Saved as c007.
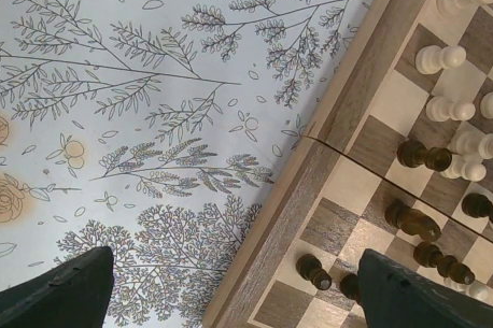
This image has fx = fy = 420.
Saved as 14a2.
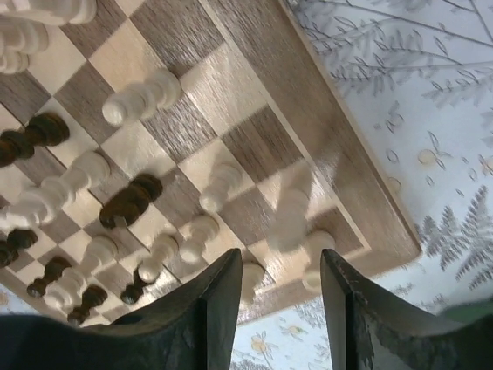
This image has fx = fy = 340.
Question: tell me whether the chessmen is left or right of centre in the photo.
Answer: left

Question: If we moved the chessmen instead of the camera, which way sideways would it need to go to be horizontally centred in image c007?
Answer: left

